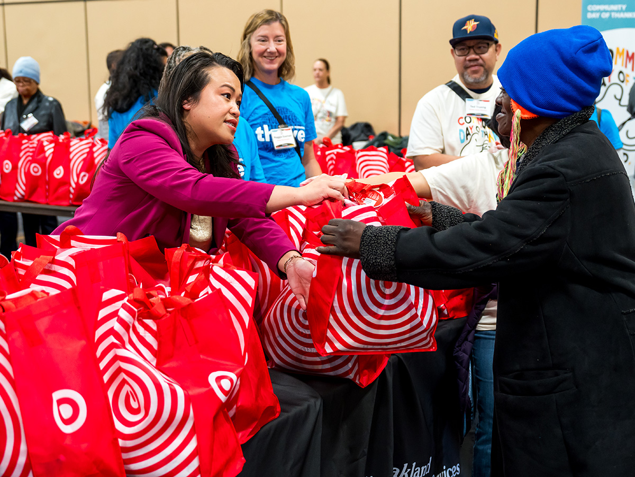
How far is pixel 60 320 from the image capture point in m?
1.00

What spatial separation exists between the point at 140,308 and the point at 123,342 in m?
0.08

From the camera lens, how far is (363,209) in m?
1.34

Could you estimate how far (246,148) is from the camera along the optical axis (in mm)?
2635

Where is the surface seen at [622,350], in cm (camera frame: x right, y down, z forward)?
(61, 22, 122)

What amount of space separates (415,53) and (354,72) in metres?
0.82

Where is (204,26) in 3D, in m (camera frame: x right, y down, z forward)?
(-1.55, -2.90, 8.33)

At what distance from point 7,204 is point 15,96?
2.94 metres

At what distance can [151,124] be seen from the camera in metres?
1.50

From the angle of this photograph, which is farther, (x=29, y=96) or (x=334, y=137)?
(x=334, y=137)

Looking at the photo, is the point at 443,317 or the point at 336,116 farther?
the point at 336,116

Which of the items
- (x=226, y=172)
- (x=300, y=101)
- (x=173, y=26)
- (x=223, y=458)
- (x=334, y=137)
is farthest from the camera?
(x=173, y=26)

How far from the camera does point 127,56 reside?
3.42 m

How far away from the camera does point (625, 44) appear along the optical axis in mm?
4227

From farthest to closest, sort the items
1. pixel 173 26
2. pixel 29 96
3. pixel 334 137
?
pixel 173 26, pixel 334 137, pixel 29 96

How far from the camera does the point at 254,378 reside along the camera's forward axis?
122cm

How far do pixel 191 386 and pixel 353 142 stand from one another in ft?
21.4

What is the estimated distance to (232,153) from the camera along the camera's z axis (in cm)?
183

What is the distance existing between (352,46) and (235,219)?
6441mm

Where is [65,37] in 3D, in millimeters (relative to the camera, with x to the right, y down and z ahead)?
(-3815, -3037, 9227)

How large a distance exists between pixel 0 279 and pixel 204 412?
0.54m

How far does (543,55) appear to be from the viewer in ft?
3.86

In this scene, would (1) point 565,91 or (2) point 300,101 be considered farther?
(2) point 300,101
